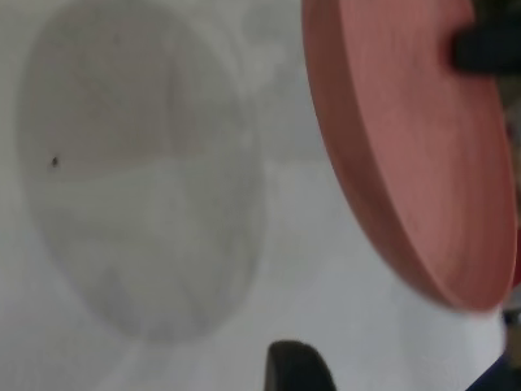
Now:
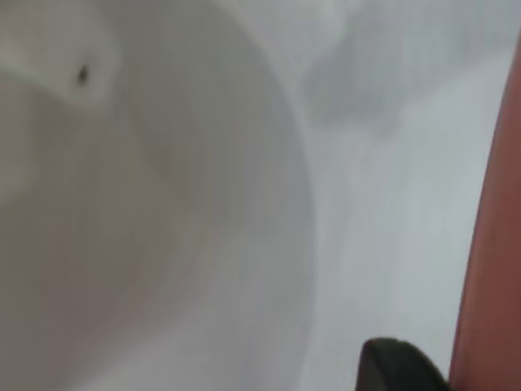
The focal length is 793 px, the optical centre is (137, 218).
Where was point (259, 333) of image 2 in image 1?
[176, 346]
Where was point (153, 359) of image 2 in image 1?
[106, 348]
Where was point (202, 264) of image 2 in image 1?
[136, 293]
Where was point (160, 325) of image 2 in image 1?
[110, 327]
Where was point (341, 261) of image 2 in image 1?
[232, 308]
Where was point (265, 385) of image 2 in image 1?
[183, 383]
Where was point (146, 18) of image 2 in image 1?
[98, 140]
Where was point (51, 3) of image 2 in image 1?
[43, 126]
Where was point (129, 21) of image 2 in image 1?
[88, 140]
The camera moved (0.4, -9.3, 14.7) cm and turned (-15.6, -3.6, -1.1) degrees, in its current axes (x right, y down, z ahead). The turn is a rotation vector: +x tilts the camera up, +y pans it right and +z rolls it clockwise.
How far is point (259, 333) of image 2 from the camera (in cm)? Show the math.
In image 1: (176, 346)
Lens distortion: small
With the camera's turn undone = (176, 346) rotated by (15.6, 3.6, 1.1) degrees = (226, 130)
Parallax in y = 130 - 333 = -203 px
Pixels from centre = 130 - 218 = -88 px
Depth = (focal length × move down - pixels from centre × move ahead) / parallax = (793 × (-9.3) - (-88) × 14.7) / (-203) = (-7374.9 - (-1293.6)) / (-203) = -6081.3 / (-203) = 30.0 cm
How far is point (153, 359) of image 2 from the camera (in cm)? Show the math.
In image 1: (106, 348)
Lens distortion: small
With the camera's turn undone = (106, 348) rotated by (15.6, 3.6, 1.1) degrees = (156, 130)
Parallax in y = 130 - 359 = -229 px
Pixels from centre = 130 - 218 = -88 px
Depth = (focal length × move down - pixels from centre × move ahead) / parallax = (793 × (-9.3) - (-88) × 14.7) / (-229) = (-7374.9 - (-1293.6)) / (-229) = -6081.3 / (-229) = 26.6 cm
